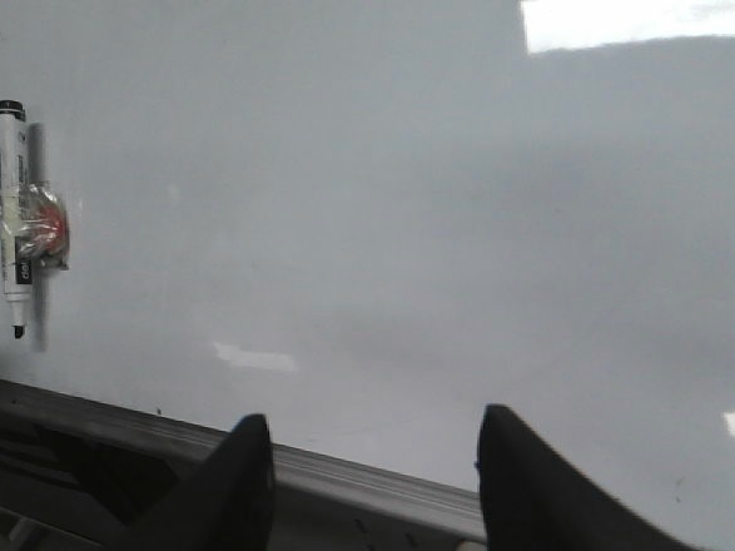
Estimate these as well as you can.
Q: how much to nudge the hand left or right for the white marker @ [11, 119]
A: left 22.0 centimetres
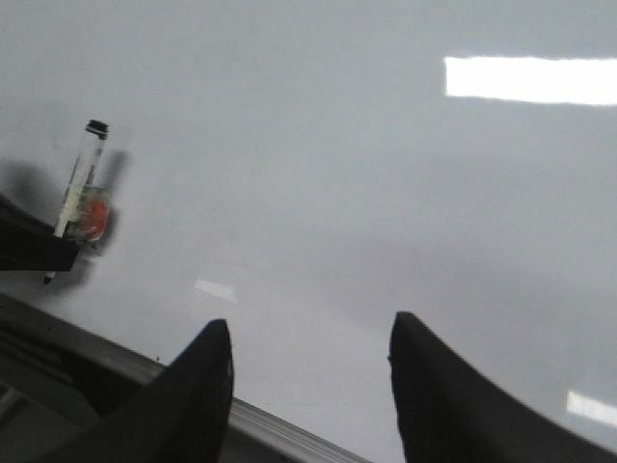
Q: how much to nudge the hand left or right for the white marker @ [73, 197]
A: left 18.3 centimetres
